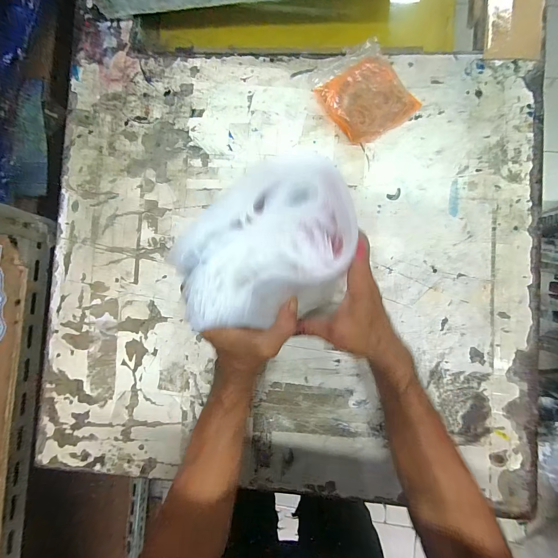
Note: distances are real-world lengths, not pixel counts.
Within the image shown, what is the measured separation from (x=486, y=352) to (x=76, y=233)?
2.060 ft

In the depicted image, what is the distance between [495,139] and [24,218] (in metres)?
0.678

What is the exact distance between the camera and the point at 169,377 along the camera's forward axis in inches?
17.49

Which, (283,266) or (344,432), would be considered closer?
(283,266)

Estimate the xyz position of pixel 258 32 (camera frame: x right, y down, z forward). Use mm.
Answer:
(-37, -439, 532)

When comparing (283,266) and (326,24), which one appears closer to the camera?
(283,266)

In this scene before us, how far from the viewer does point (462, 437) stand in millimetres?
408

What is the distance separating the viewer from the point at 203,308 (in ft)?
0.764

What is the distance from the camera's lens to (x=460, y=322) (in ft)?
1.363

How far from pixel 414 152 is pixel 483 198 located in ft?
0.378

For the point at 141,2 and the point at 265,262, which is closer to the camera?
the point at 265,262

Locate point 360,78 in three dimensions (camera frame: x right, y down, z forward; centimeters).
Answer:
(11.2, -27.6, 41.1)

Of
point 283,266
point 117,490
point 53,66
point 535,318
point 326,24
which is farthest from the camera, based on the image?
point 117,490

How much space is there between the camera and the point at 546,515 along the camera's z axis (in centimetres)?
103.3

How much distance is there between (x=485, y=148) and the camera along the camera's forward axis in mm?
420

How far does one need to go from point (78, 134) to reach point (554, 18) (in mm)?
1759

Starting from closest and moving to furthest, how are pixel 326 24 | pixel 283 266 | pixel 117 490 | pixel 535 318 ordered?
pixel 283 266, pixel 535 318, pixel 326 24, pixel 117 490

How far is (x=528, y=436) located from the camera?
396 mm

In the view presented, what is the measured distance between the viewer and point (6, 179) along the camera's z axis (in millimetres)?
621

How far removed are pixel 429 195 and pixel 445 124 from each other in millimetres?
105

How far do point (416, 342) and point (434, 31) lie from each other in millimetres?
495

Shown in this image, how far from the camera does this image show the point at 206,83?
45.9cm

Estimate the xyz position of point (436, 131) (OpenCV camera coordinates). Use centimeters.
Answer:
(22.6, -21.1, 42.7)
